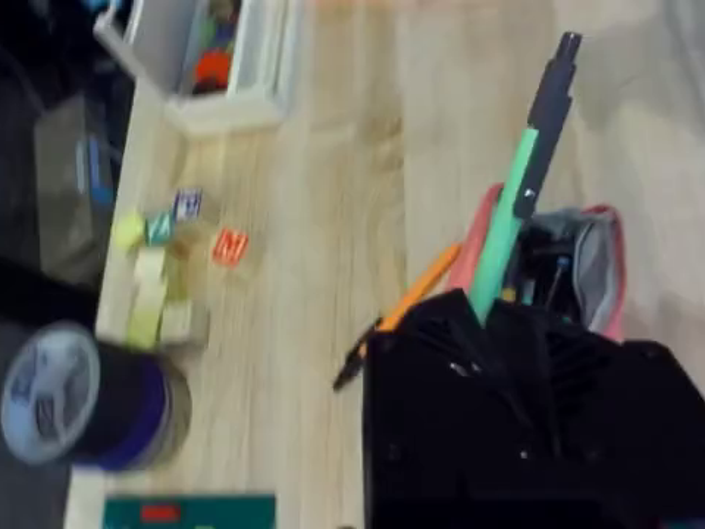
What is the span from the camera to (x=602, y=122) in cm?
41.2

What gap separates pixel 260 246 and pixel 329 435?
17.9 centimetres

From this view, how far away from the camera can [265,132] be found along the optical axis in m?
0.53

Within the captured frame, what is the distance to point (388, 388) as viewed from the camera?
14.4 cm

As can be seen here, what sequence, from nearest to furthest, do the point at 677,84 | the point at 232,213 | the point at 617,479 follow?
the point at 617,479 < the point at 677,84 < the point at 232,213

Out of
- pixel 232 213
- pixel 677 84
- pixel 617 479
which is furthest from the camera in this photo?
pixel 232 213

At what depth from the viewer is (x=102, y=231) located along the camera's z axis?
164.7 centimetres

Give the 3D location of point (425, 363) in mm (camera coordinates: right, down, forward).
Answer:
(21, 28, 153)

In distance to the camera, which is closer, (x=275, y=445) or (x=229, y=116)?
(x=275, y=445)

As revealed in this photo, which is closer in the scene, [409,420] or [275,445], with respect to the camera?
[409,420]

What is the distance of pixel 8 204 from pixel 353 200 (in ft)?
6.49

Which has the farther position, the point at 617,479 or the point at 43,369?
the point at 43,369

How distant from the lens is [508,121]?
44.0cm

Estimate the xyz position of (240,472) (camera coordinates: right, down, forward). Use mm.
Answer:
(-88, 163, 417)

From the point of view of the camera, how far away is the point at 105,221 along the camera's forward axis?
5.508ft

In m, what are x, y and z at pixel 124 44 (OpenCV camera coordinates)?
(-0.189, -0.182, 0.446)

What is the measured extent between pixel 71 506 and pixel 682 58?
0.62 meters

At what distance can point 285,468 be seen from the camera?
40.5cm

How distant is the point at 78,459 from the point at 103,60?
2072 millimetres

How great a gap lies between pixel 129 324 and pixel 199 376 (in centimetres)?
7.7

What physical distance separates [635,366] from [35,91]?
7.874 feet

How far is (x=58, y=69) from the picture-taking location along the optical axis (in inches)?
81.57

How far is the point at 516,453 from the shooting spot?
0.395 ft
